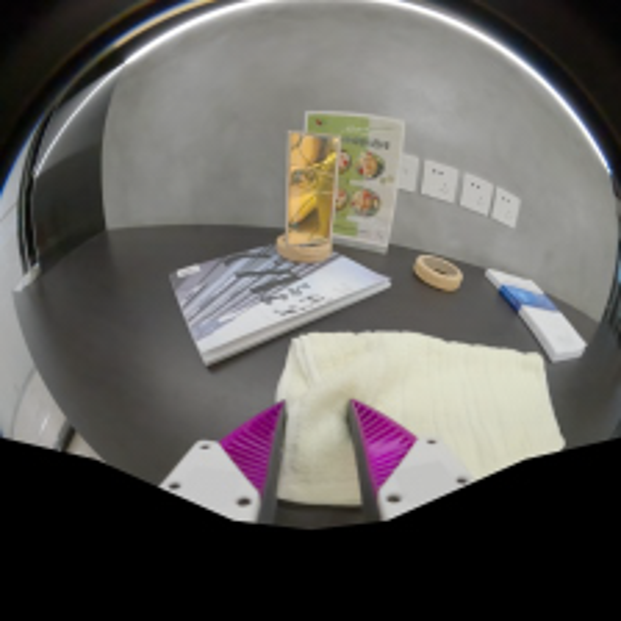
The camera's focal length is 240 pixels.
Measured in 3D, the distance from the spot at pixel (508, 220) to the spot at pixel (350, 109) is 48.2 centimetres.
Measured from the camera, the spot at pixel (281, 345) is 26.9 centimetres away.
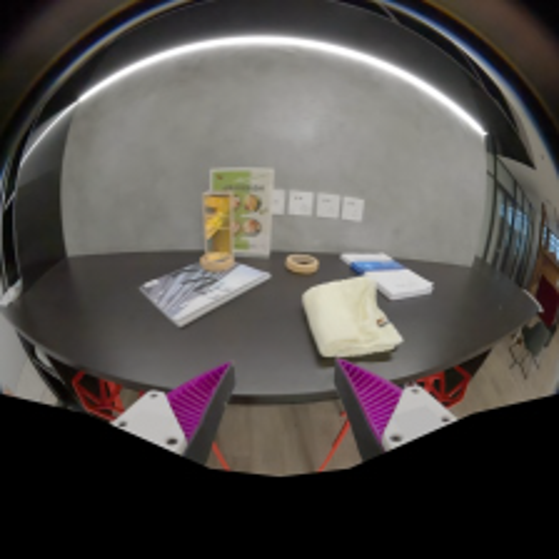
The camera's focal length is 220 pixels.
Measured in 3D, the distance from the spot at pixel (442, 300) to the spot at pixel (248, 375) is 63.0 centimetres.
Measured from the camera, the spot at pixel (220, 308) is 47.8 centimetres away.
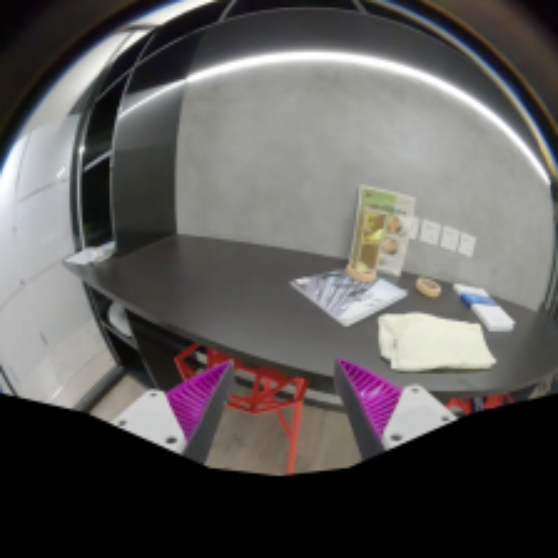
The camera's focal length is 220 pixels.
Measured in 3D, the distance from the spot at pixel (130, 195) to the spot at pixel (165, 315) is 66.9 centimetres.
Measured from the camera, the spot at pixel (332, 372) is 34.8 centimetres away.
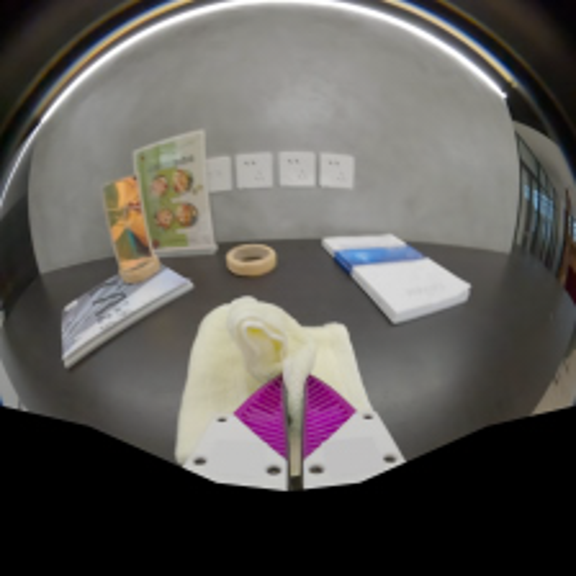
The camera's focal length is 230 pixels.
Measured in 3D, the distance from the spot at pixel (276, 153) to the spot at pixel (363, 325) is 44.0 centimetres.
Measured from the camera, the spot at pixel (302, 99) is 40.6 centimetres away.
